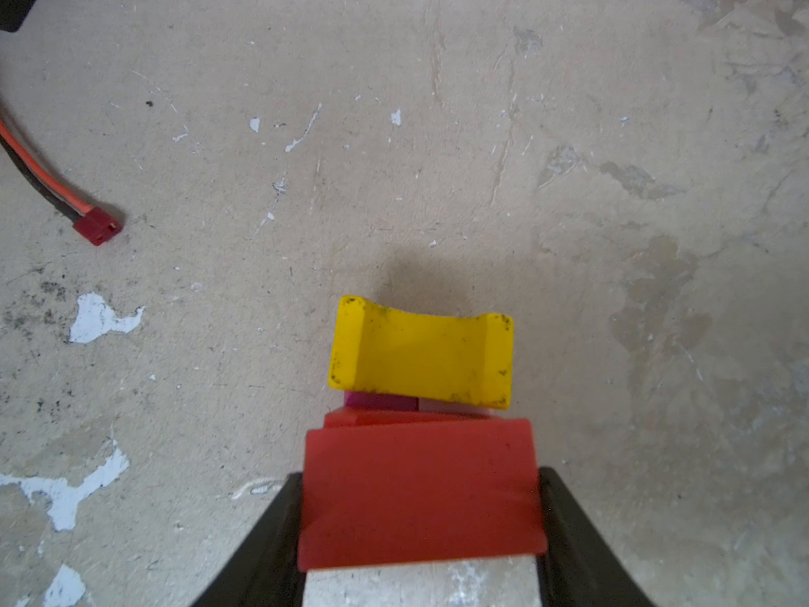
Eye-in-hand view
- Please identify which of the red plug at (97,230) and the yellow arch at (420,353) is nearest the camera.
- The yellow arch.
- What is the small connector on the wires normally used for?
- Making an electrical connection
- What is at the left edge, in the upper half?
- It is a pair of wires ending in a small red connector.
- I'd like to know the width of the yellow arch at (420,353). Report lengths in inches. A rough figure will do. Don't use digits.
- One inch.
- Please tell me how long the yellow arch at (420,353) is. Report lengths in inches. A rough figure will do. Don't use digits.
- Two inches.
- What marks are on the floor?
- White chipped patches, scratches and dark specks
